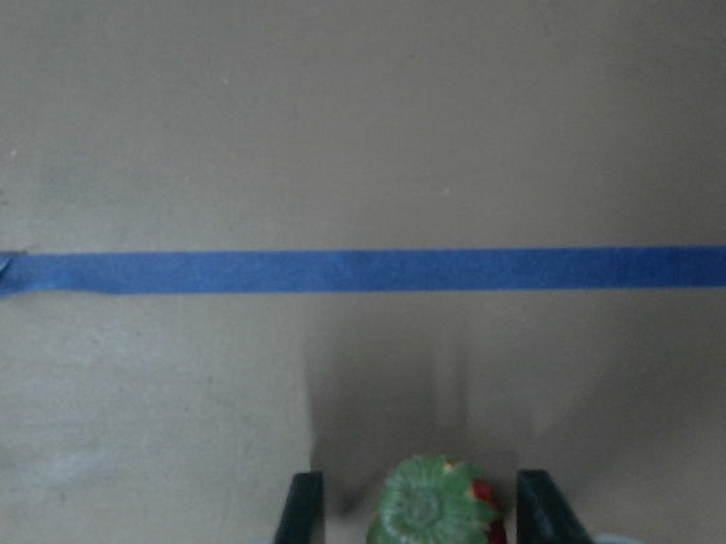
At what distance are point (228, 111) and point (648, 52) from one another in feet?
0.308

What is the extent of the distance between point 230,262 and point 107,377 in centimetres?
4.2

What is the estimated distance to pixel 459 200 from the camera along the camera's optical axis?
0.459ft

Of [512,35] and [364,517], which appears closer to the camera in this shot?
[512,35]

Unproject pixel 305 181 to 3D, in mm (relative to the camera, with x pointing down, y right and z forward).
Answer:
(-21, -13, 140)

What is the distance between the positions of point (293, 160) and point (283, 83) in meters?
0.017

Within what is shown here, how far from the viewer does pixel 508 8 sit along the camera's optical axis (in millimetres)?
133

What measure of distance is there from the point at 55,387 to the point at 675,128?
0.158 metres

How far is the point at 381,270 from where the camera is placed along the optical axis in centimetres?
14.3

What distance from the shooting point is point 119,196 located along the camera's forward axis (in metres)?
0.141

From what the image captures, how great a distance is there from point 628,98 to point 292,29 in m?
0.076

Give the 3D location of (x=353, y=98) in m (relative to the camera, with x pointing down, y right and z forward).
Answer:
(-0.039, -0.002, 0.136)

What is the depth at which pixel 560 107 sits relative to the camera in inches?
5.35

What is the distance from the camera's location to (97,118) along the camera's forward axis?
0.138 metres

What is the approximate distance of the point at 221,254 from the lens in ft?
0.468

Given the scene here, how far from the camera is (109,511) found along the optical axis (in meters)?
0.154

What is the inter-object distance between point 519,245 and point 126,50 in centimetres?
9.8

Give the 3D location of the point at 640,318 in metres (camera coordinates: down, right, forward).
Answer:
(0.011, 0.066, 0.144)

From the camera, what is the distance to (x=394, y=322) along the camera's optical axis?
14.5 cm
